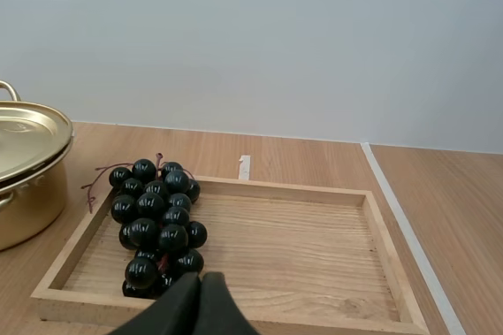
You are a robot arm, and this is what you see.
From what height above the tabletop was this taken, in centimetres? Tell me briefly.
The camera is at 21.8 cm.
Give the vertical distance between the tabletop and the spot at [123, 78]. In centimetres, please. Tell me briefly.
Its height is 6.7 cm.
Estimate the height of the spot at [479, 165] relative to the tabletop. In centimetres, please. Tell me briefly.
It's 0.0 cm up.
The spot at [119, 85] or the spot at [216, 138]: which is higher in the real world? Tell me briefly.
The spot at [119, 85] is higher.
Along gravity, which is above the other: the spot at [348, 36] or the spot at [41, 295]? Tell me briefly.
It's the spot at [348, 36].
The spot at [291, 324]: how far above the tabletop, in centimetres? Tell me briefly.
Its height is 2.3 cm.
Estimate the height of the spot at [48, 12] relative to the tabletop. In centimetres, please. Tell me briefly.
Its height is 14.0 cm.
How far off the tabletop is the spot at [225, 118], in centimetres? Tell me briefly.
Its height is 2.1 cm.
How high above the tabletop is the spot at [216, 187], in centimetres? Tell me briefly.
It's 1.8 cm up.
